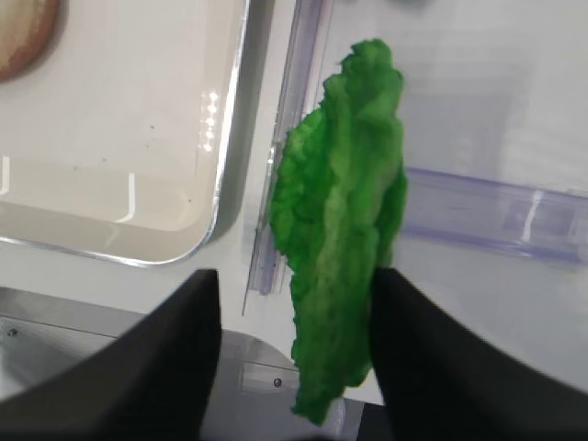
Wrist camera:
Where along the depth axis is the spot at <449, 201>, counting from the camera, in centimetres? 21.9 centimetres
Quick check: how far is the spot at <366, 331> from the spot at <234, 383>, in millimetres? 428 millimetres
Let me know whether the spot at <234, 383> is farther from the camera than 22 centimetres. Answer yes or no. yes
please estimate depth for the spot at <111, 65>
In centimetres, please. 21.5 centimetres
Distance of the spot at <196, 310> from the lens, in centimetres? 9.6 centimetres
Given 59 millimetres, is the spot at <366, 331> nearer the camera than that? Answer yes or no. no
